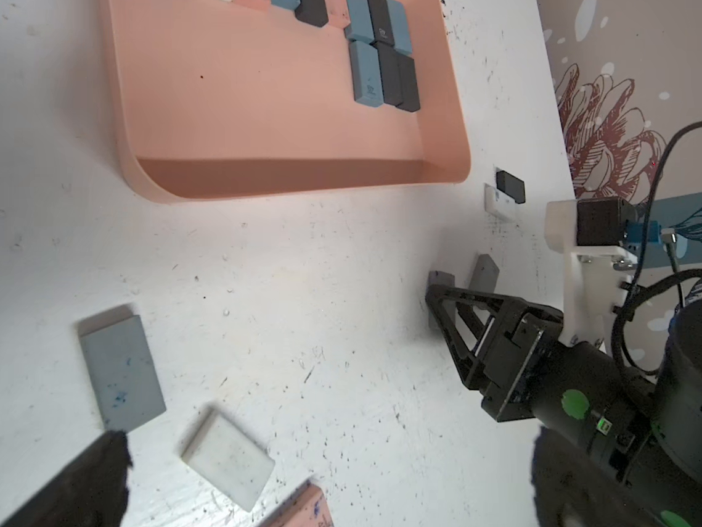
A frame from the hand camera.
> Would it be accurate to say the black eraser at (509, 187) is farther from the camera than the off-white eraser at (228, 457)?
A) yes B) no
A
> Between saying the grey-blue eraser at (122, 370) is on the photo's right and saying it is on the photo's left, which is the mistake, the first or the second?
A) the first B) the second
A
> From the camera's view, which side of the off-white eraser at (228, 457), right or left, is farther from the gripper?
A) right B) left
B
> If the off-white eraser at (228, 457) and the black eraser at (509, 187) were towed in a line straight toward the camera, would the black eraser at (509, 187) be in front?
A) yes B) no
B
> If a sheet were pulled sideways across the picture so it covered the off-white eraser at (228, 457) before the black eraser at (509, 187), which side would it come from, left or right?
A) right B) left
B
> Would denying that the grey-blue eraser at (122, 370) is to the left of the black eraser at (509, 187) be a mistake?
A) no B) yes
B
